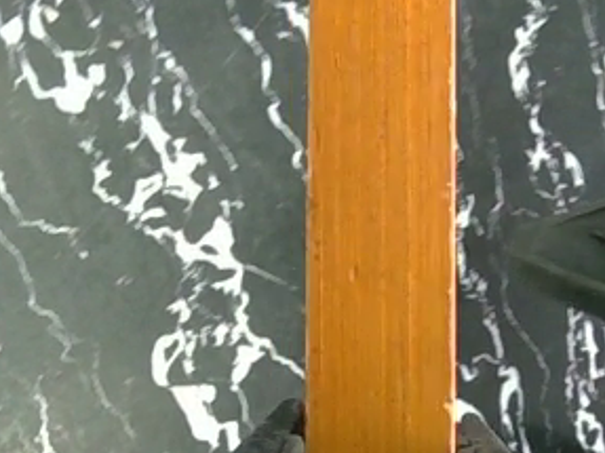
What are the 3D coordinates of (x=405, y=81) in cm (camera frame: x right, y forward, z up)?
(1.4, 12.6, 2.0)

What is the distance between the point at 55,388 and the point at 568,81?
383 mm

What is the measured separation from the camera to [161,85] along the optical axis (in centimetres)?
38.2

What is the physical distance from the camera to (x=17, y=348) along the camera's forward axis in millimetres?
332

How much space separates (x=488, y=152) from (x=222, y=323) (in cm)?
20.7

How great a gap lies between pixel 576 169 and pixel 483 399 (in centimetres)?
17.2

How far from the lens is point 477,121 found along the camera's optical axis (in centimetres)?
51.4

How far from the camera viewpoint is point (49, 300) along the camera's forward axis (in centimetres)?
34.1

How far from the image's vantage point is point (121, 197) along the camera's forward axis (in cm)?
36.5

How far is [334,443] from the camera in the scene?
0.119 meters

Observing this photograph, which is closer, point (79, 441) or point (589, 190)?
point (79, 441)

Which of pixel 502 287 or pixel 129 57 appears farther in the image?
pixel 502 287

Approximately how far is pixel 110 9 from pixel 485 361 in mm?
268

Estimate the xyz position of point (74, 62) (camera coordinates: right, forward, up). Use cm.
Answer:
(-8.4, 36.0, 6.1)

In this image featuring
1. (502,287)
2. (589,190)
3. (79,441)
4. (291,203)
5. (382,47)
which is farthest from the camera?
(589,190)

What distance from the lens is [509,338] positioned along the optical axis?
0.513 m

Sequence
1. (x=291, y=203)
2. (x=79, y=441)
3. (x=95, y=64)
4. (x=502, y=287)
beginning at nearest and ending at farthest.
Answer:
1. (x=79, y=441)
2. (x=95, y=64)
3. (x=291, y=203)
4. (x=502, y=287)

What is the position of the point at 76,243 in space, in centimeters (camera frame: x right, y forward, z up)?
(-8.3, 35.2, -0.7)

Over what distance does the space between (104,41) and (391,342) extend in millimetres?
277

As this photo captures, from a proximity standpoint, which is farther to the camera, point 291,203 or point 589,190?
point 589,190

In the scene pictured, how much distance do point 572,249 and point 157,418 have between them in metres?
0.188

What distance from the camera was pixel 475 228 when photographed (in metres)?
0.503

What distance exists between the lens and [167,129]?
382mm
